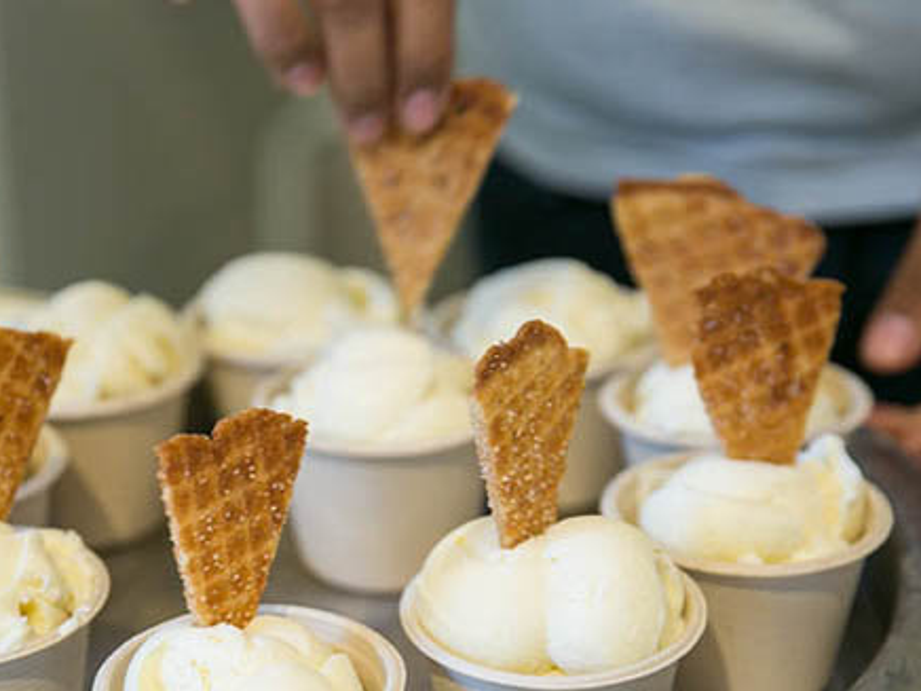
Give an estimate of the distance between point (579, 290) and the triangular waffle piece at pixel (429, 182).
Straight line: 0.067 m.
Give me the range from the camera to the triangular waffle piece at pixel (429, 182).
Around 0.793 m.
Give me the range from the camera to point (123, 495).
Looks like 0.782 m.
What is the distance between the camera and point (596, 615)?
0.607 m or so.
distance from camera to point (579, 290)?
Looks like 0.822 m.
